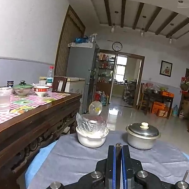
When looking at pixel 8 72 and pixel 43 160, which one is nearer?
pixel 43 160

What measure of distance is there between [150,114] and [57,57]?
11.242 ft

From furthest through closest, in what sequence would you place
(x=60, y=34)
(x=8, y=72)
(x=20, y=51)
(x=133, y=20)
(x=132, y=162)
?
1. (x=133, y=20)
2. (x=60, y=34)
3. (x=20, y=51)
4. (x=8, y=72)
5. (x=132, y=162)

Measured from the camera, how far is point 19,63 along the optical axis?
5.116ft

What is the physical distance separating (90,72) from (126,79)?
238.1cm

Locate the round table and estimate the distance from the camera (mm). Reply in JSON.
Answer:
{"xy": [159, 161], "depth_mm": 550}

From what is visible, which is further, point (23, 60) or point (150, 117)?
point (150, 117)

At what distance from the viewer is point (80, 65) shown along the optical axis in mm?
3168

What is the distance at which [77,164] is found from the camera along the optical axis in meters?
0.50

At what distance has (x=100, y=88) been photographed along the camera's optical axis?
4941 mm

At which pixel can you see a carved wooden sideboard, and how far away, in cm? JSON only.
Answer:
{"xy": [10, 137], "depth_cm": 36.0}

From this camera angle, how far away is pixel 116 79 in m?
5.21

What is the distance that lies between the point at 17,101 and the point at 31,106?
14.9cm

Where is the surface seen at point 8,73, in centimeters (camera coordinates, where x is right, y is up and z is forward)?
(-109.7, 31.0, 137.1)

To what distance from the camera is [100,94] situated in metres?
4.59

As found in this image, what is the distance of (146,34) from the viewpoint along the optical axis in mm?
3946

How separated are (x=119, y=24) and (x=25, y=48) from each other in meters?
3.18

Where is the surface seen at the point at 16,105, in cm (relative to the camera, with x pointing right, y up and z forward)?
(-39.8, -3.9, 57.5)

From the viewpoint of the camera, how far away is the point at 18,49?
1.46m

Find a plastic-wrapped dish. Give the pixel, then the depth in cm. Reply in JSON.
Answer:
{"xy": [92, 123], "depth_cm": 64.4}
